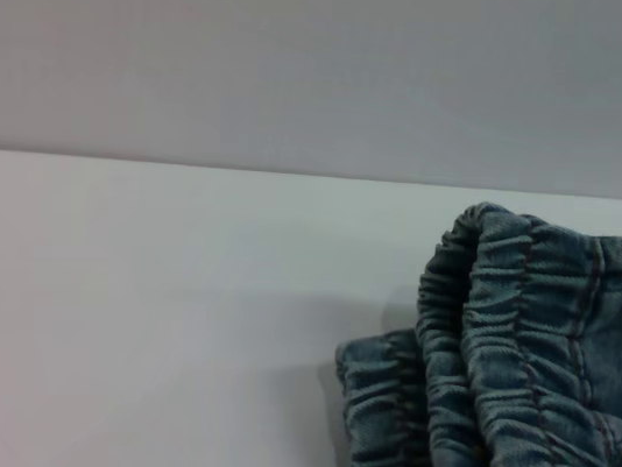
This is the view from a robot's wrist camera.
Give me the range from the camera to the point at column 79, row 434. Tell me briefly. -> 21.4 cm from the camera.
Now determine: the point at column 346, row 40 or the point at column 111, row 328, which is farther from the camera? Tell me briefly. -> The more distant is the point at column 346, row 40.
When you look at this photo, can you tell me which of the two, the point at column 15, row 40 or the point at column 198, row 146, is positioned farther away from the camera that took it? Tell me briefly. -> Farther: the point at column 198, row 146
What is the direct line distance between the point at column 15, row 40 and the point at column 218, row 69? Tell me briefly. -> Best guess: 7.6 cm.
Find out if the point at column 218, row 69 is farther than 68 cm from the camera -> No
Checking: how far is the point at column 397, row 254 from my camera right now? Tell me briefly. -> Its depth is about 29.8 cm.
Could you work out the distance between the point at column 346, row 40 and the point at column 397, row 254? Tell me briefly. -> My estimate is 9.1 cm.
